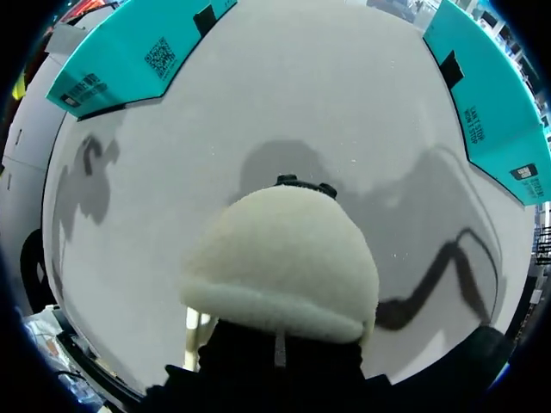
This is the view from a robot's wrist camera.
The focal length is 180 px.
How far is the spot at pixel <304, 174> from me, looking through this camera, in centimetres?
14.6 centimetres
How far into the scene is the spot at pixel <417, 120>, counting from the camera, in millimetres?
146 millimetres
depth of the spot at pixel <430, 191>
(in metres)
0.135 metres
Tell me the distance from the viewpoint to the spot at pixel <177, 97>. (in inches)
6.6 inches
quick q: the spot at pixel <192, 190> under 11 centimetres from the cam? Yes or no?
no
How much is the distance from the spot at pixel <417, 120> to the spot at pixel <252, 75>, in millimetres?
188 millimetres
